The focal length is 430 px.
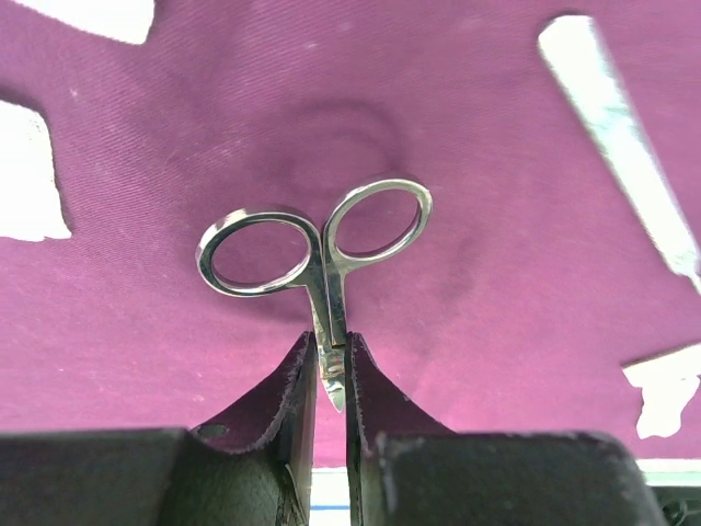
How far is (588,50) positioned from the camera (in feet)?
0.277

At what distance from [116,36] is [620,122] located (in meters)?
0.108

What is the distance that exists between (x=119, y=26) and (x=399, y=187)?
6.3 centimetres

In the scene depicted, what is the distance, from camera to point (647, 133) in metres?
0.100

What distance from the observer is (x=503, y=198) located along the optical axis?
11.4 centimetres

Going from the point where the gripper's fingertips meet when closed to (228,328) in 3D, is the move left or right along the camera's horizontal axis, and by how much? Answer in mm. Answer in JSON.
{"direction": "left", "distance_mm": 39}

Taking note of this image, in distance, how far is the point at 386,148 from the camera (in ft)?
0.330

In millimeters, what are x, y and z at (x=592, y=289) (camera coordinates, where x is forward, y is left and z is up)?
(148, -82, -8)

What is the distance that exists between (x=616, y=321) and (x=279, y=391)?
0.454ft

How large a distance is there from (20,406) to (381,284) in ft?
0.617

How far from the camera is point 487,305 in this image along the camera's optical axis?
5.97 inches

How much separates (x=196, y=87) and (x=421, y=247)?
0.073 m

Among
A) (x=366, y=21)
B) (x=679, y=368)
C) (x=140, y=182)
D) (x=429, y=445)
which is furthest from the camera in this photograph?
(x=679, y=368)

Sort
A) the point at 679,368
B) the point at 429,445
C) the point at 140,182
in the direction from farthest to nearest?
the point at 679,368
the point at 140,182
the point at 429,445

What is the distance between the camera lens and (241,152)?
0.100 meters

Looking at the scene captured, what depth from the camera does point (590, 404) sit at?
8.98 inches

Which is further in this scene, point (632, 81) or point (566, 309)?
point (566, 309)

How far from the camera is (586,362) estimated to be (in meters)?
0.189

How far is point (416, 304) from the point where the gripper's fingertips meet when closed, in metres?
0.031

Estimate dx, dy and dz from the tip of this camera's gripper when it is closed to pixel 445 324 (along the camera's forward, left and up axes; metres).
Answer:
(0.013, -0.041, 0.002)

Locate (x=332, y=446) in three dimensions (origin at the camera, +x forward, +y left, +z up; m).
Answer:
(0.257, 0.015, -0.109)

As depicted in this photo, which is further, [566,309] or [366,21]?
[566,309]

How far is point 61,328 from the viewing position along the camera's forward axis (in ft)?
0.500

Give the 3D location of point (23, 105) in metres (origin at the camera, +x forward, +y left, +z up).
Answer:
(0.089, 0.070, 0.034)

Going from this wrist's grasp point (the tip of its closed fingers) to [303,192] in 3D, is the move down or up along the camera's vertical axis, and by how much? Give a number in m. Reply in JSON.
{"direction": "up", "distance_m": 0.043}

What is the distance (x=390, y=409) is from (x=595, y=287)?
10.2 centimetres

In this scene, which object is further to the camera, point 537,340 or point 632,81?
point 537,340
